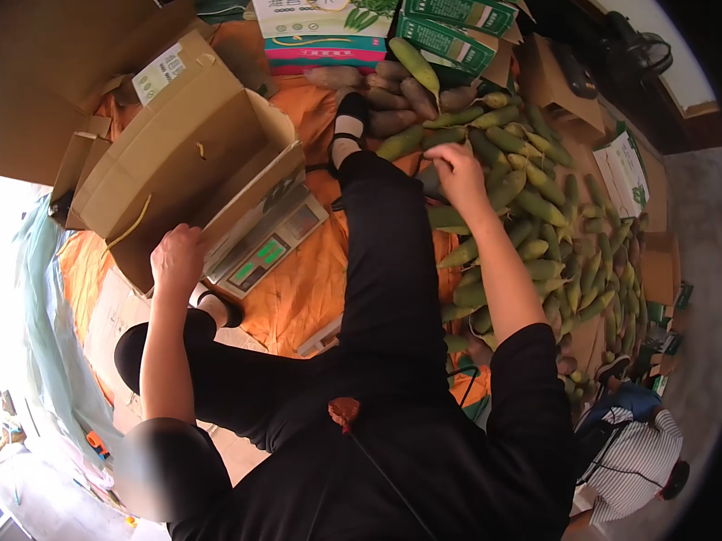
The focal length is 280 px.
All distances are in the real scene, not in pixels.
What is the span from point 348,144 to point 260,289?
1.483 ft

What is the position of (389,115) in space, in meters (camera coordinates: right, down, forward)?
(0.092, -0.436, 0.692)

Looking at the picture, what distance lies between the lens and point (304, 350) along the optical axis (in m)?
0.747

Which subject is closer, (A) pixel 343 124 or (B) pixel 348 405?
(B) pixel 348 405

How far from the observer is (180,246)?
30.8 centimetres

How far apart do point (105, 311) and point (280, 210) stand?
2.498 ft

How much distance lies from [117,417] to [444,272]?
4.567ft

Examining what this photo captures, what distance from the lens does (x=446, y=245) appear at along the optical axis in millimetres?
799

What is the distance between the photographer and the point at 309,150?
2.377 ft

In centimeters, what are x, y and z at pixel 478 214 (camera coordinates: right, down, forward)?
(16.4, -7.7, 35.4)

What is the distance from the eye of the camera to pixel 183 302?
30.1 cm

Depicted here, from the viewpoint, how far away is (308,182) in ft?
2.358

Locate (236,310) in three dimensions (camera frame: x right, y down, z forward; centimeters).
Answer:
(-33.5, 11.0, 68.9)

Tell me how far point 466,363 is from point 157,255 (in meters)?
0.869

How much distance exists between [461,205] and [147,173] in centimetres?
47.6

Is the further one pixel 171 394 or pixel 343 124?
pixel 343 124

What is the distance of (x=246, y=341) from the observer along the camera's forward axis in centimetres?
73.9

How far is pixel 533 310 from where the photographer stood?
0.990 feet

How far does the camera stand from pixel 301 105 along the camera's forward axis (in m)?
0.677

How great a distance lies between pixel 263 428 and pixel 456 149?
0.548 m
